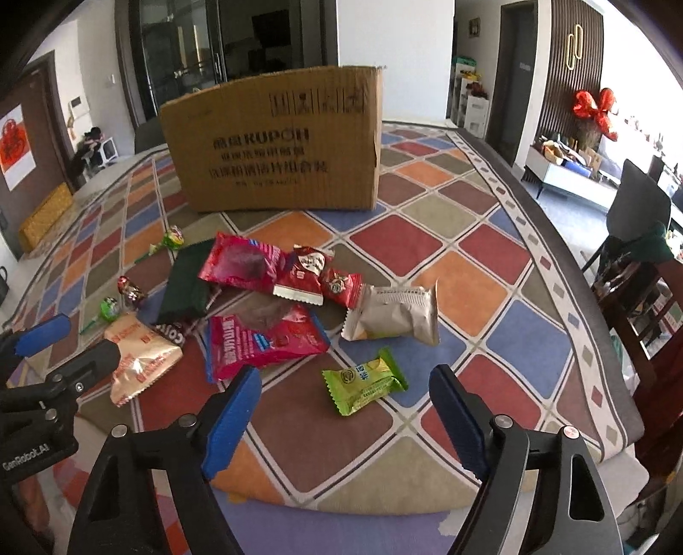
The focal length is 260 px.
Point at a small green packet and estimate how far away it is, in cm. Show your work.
Position in the image: (361, 384)
Edge pixels: (330, 395), (397, 365)
Span in the image = sqrt((397 - 330)^2 + (395 - 365)^2) = 73 px
Real span ≈ 4.2 cm
Depth = focal length * real span / span in the image = 260 * 4.2 / 73 = 15.0 cm
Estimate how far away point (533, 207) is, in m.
0.29
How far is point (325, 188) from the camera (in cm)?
24.7
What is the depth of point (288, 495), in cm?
10.5
